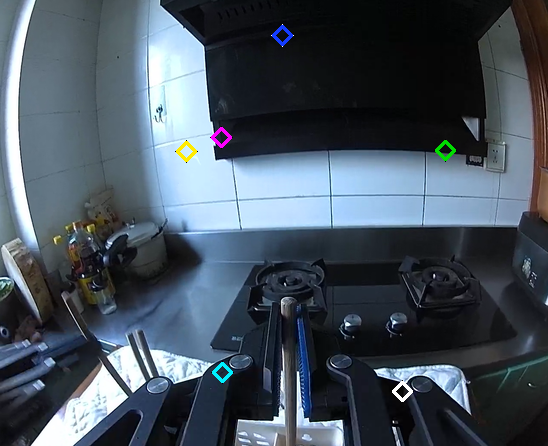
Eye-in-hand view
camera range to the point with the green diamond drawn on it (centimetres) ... 67.0
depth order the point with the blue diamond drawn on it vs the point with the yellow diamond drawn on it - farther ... point with the yellow diamond drawn on it
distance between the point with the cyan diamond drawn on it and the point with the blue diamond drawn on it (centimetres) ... 84.1
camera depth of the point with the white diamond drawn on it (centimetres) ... 6.1
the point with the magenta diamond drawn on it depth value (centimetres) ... 81.5
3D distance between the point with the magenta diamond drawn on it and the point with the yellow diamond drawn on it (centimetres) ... 19.2
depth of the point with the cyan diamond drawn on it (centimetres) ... 6.8
